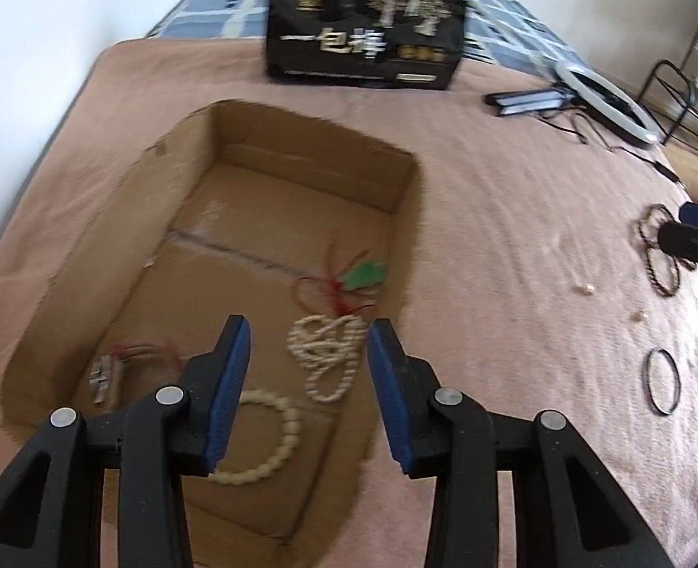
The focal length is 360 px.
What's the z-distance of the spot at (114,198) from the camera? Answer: It's about 6.9in away.
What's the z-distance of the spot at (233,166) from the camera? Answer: It's about 10.6in away.
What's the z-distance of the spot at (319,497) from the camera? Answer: It's about 6.6in away.
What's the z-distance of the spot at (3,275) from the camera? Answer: It's about 7.4in away.
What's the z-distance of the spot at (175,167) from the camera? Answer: It's about 8.8in away.
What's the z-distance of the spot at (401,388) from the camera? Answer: It's about 3.4in away.
